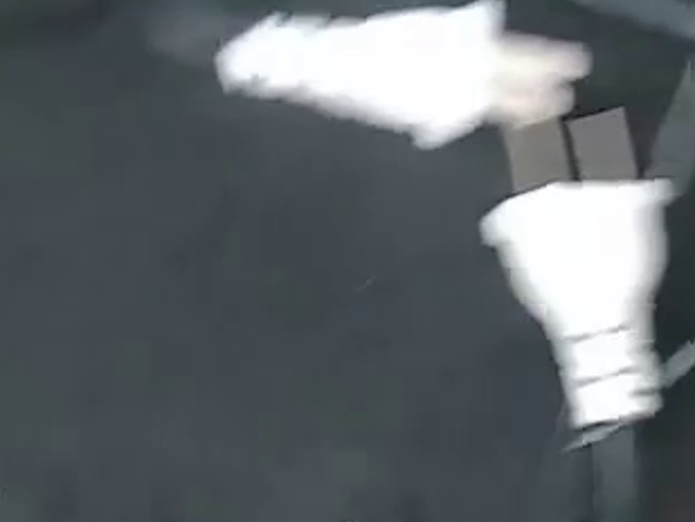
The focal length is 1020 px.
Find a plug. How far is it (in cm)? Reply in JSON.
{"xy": [585, 266], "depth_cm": 16.9}
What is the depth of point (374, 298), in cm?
19.3
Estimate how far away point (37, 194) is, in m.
0.21
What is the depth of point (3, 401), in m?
0.21
